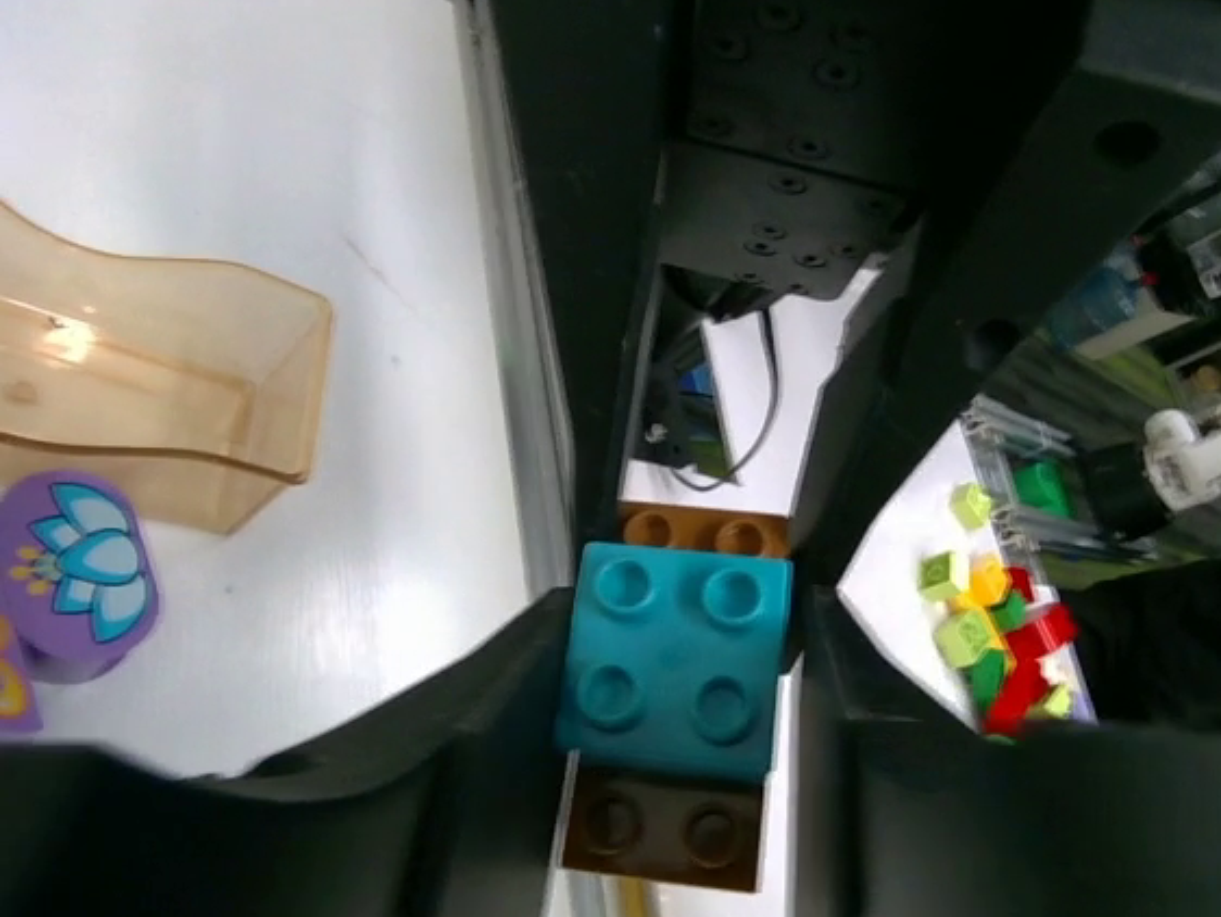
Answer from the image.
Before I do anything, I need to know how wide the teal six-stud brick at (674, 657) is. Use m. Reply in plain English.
Edge to edge, the teal six-stud brick at (674, 657) spans 0.03 meters.
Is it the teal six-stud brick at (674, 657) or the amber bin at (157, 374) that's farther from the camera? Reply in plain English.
When the teal six-stud brick at (674, 657) and the amber bin at (157, 374) are compared by camera distance, the farther is the amber bin.
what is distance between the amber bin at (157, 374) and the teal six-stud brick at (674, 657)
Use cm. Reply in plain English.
The estimated distance from the teal six-stud brick at (674, 657) to the amber bin at (157, 374) is 30 centimeters.
